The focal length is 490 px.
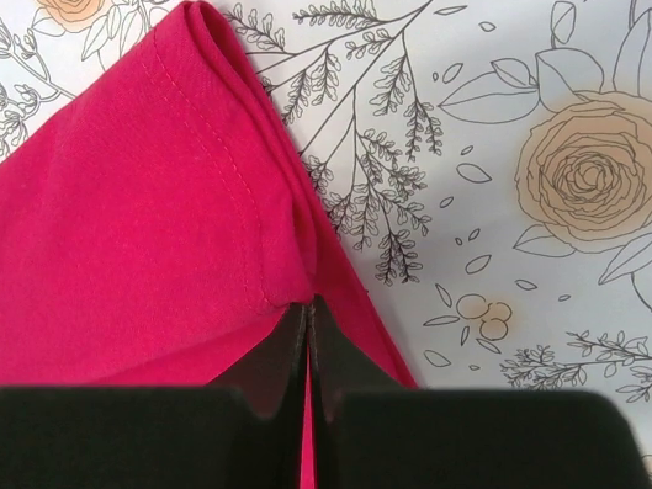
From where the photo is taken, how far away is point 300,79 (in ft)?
0.486

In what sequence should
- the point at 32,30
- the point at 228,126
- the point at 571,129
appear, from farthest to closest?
the point at 32,30
the point at 228,126
the point at 571,129

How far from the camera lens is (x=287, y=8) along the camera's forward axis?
14.3 centimetres

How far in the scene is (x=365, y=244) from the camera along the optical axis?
15.8 cm

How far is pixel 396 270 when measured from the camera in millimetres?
157

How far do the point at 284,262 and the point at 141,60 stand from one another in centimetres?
7.8

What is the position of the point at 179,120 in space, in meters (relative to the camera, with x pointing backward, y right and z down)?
(-0.156, -0.048, -0.041)

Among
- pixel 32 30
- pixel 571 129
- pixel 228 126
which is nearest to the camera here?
pixel 571 129

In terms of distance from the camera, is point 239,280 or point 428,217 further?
point 239,280

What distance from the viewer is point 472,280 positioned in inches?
5.89

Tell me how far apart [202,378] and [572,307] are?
0.453 ft

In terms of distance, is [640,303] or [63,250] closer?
[640,303]

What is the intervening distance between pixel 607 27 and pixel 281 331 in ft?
0.355

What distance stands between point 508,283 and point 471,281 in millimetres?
11

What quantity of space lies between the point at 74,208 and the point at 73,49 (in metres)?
0.058

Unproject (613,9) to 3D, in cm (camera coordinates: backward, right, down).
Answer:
(-11.8, 7.0, -5.7)

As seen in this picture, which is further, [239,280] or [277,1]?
[239,280]

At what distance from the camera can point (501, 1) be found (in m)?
0.125

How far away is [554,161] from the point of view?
132 millimetres

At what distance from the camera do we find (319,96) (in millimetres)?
148

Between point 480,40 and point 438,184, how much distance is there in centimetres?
4.0

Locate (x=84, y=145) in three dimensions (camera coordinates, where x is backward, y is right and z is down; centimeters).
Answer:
(-16.9, -8.6, -3.5)

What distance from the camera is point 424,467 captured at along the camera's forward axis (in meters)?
0.031
